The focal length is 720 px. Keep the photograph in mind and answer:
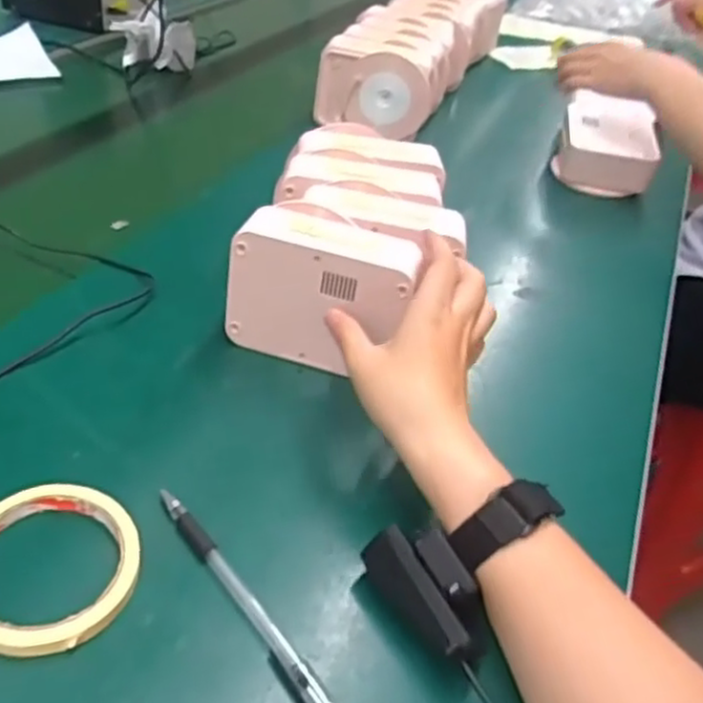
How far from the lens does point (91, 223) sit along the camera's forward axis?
0.648m

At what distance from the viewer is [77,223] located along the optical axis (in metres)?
0.648

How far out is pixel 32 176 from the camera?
74.9cm

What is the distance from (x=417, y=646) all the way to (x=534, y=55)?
3.423 feet

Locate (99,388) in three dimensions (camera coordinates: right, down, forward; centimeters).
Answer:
(-16.8, 2.5, 47.1)

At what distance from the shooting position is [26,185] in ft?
2.365

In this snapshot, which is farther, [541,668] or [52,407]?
[52,407]

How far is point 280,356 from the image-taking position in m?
0.520

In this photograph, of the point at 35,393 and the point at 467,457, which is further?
the point at 35,393

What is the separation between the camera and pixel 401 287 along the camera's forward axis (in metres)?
0.469

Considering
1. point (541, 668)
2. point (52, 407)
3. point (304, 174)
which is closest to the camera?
point (541, 668)

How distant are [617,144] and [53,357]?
67.1 centimetres

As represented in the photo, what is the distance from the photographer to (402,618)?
37.1 centimetres

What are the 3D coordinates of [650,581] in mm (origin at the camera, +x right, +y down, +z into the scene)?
(465, 358, 1168)

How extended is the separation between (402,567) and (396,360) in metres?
0.115

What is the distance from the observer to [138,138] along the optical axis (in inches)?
35.33

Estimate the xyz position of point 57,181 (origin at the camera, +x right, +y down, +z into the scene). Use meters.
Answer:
(-0.312, -0.180, 0.742)

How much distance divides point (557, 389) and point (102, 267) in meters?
0.576

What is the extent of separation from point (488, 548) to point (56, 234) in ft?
1.514

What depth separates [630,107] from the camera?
0.825m

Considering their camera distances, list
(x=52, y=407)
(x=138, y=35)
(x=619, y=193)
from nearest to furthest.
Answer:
1. (x=52, y=407)
2. (x=619, y=193)
3. (x=138, y=35)

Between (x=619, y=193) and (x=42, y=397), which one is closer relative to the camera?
(x=42, y=397)

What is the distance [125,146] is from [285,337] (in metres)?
0.486
